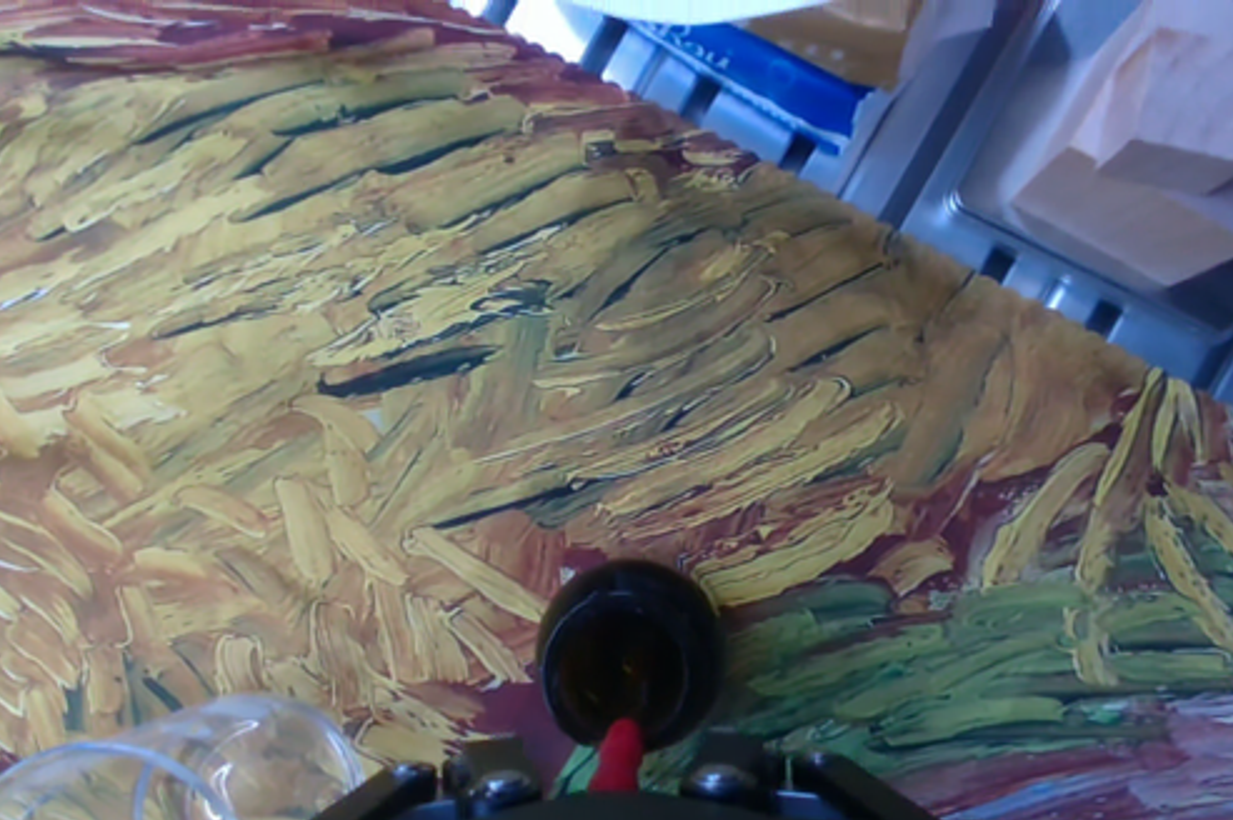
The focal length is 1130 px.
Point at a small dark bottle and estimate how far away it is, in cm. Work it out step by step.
Position in the image: (631, 628)
Opposite edges: (538, 655), (724, 655)
Size in pixels = 724 - 538 = 186 px
Physical size ≈ 5.1 cm
Depth = focal length · physical size / size in pixels = 1130 · 5.1 / 186 = 31.0 cm
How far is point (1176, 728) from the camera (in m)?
0.378
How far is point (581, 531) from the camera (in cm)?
39.4
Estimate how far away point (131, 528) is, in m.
0.403
